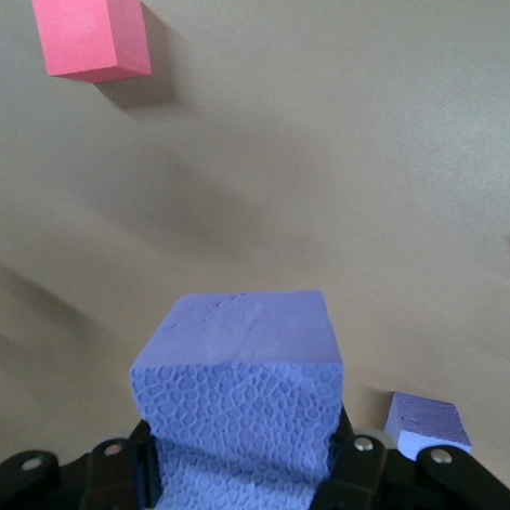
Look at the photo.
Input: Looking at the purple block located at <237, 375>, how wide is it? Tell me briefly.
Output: 5.9 cm wide.
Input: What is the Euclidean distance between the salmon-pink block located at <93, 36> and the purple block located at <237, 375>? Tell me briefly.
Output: 30.2 cm
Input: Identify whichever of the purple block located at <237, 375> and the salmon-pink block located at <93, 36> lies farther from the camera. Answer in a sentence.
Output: The salmon-pink block is further.
